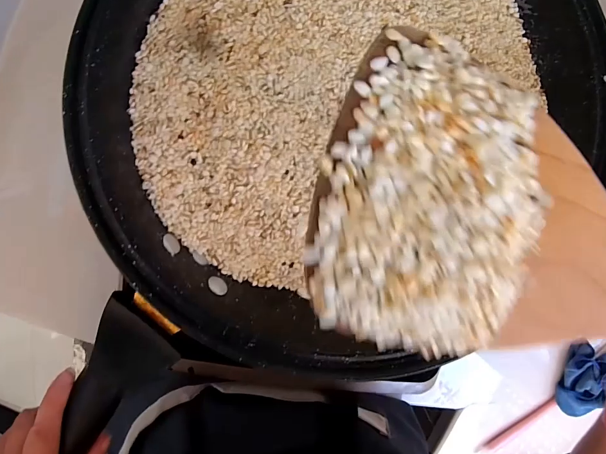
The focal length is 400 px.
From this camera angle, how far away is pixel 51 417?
0.171 meters

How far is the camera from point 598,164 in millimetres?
212

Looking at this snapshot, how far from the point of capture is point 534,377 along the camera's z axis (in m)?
0.466

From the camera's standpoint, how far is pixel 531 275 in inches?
4.51

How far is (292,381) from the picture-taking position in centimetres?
32.0

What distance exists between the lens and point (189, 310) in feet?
0.664

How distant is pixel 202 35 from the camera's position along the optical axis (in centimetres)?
20.8
